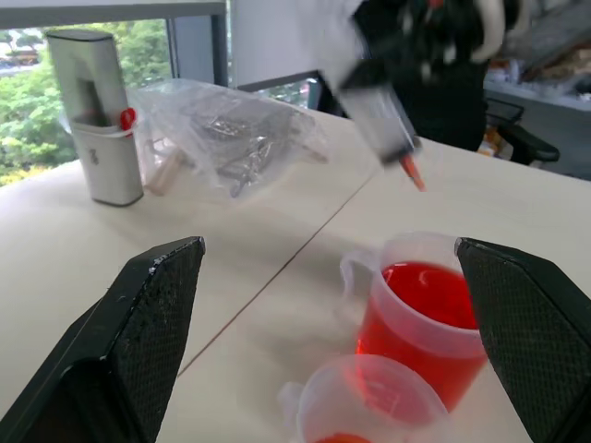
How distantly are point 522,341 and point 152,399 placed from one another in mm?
72

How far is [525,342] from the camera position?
7.1cm

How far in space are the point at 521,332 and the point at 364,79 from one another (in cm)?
18.2

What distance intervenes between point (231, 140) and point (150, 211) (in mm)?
128

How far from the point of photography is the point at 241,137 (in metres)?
0.457

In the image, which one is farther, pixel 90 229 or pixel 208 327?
pixel 90 229

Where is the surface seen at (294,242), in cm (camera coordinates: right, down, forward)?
(-0.2, 2.2, 39.8)

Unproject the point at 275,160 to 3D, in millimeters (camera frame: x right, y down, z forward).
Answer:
(-28, -87, 506)

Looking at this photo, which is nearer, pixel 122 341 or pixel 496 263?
pixel 122 341

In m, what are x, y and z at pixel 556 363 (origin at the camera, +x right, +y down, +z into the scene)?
(0.045, 0.025, 0.063)

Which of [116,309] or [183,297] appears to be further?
[183,297]

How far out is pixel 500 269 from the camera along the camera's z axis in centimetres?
7.9

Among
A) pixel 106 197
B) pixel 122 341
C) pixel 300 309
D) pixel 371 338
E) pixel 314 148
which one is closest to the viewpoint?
pixel 122 341

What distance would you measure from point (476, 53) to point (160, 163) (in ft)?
1.230

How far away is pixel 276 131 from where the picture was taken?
509mm

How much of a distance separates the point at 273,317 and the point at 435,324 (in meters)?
0.149

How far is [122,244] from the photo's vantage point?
0.377 meters

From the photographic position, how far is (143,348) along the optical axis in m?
0.064

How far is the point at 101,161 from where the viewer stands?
40.4 cm

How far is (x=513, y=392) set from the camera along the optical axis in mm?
74

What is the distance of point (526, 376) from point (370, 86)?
0.188m

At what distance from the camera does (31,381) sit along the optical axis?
54 millimetres

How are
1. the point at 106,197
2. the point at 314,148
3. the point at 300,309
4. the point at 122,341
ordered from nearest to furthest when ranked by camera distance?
1. the point at 122,341
2. the point at 300,309
3. the point at 106,197
4. the point at 314,148
